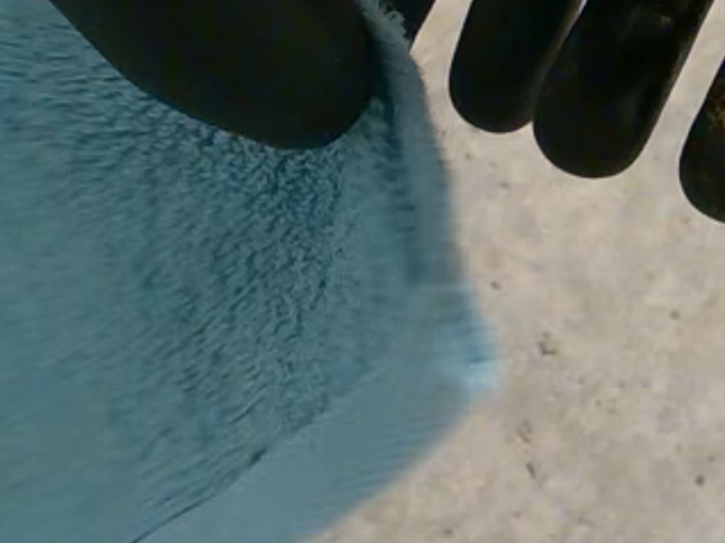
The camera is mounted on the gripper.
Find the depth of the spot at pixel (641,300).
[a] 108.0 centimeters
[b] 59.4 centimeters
[b] 59.4 centimeters
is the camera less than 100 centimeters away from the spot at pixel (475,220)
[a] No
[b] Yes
[b] Yes
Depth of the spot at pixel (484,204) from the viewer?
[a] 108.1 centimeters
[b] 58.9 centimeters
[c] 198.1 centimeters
[b] 58.9 centimeters
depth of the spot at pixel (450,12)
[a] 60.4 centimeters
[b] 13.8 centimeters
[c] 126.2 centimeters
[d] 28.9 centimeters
[a] 60.4 centimeters
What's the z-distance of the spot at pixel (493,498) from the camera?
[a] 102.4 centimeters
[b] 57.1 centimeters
[b] 57.1 centimeters
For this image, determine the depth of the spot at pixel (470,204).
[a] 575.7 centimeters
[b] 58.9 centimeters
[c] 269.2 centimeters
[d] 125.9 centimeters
[b] 58.9 centimeters
